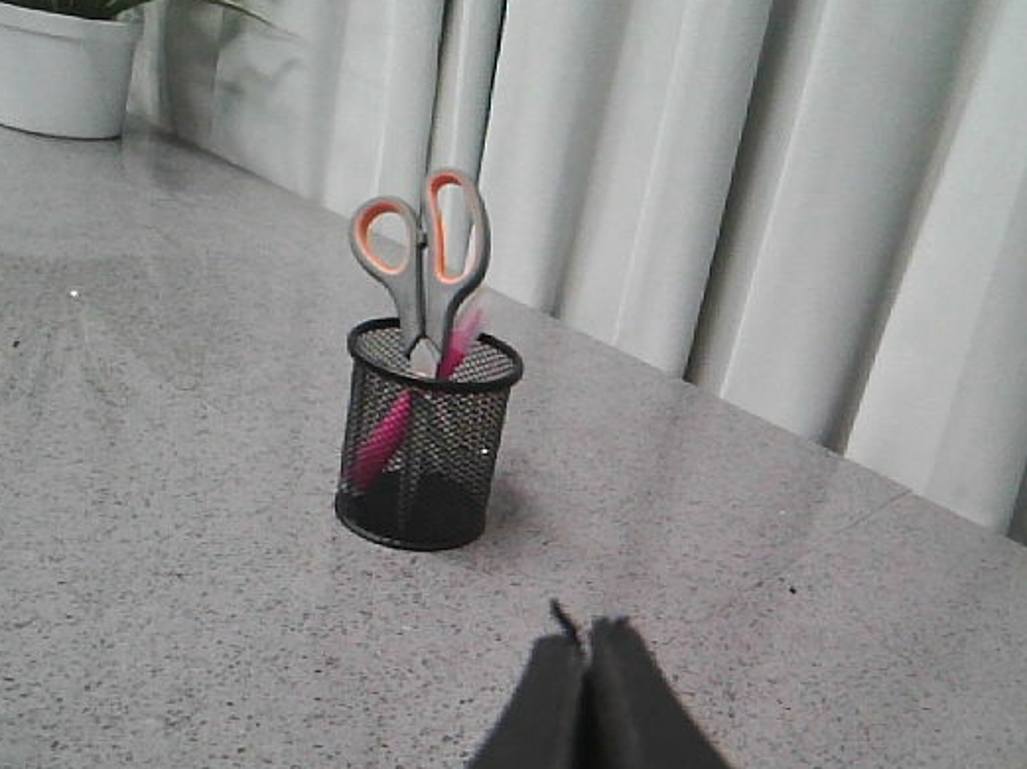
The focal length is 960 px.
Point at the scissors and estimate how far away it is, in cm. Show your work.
Position in the image: (426, 294)
Opposite edges: (388, 291), (490, 240)
Span in pixels = √((490 - 388)² + (291 - 240)²) = 114 px
Real span ≈ 6.0 cm
Depth = focal length · real span / span in pixels = 960 · 6.0 / 114 = 50.5 cm
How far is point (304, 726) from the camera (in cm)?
36.9
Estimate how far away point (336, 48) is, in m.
1.01
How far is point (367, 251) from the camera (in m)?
0.52
